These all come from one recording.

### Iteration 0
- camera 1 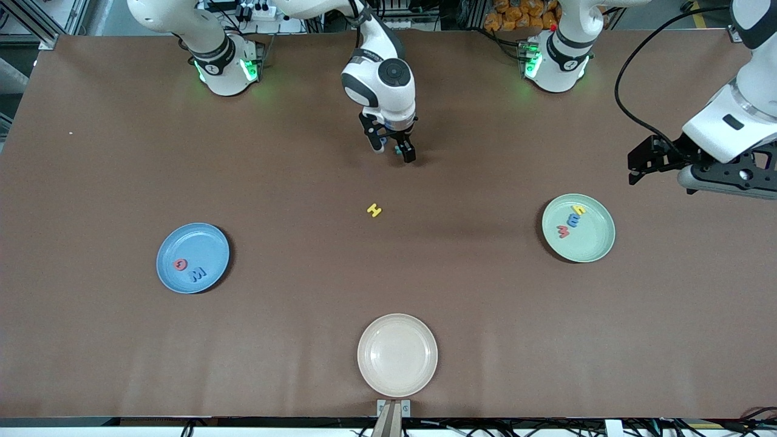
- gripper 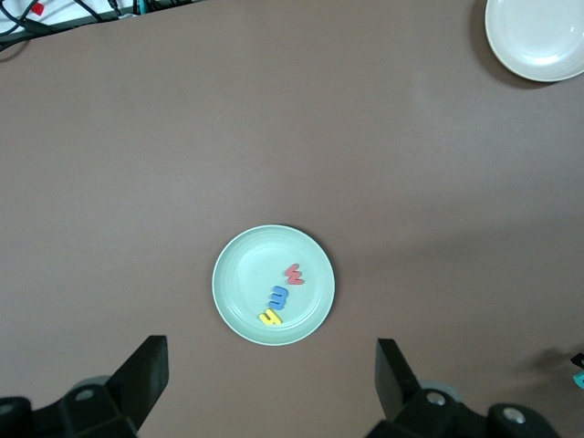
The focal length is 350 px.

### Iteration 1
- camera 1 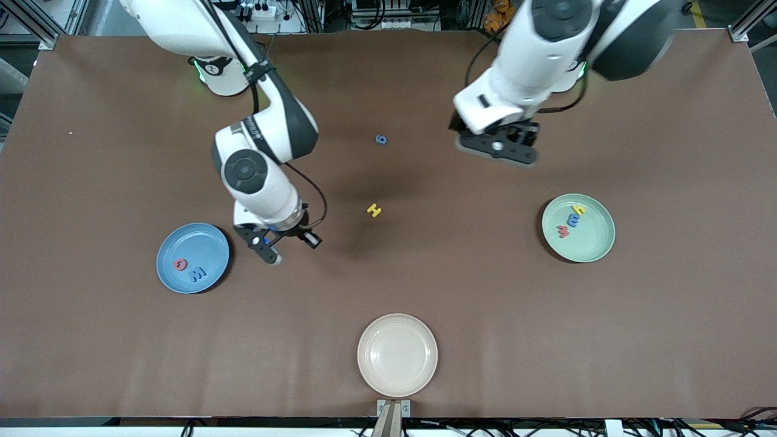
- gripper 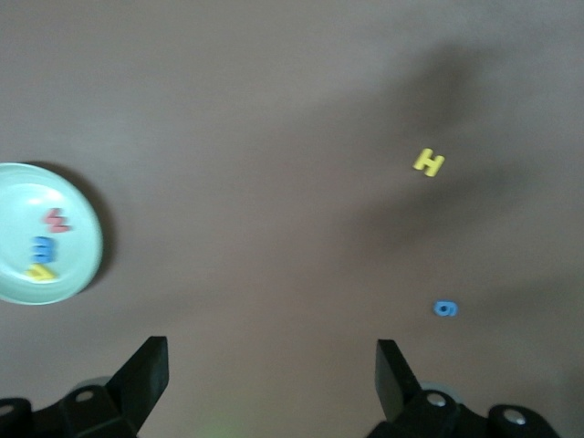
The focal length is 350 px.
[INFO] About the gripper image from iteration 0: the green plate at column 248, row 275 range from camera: 59 cm
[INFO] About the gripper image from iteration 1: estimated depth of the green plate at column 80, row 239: 50 cm
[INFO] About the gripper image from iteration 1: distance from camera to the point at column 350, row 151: 49 cm
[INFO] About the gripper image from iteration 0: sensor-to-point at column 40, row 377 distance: 62 cm
